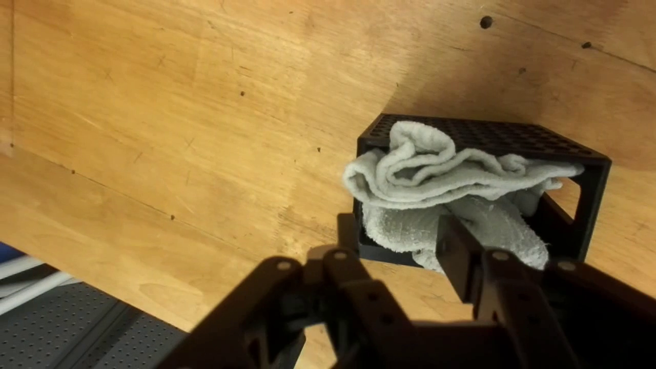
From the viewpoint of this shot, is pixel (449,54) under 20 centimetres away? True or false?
False
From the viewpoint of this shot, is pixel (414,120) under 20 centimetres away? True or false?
False
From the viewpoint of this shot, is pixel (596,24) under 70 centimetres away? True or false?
True
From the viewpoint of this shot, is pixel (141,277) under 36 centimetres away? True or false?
False
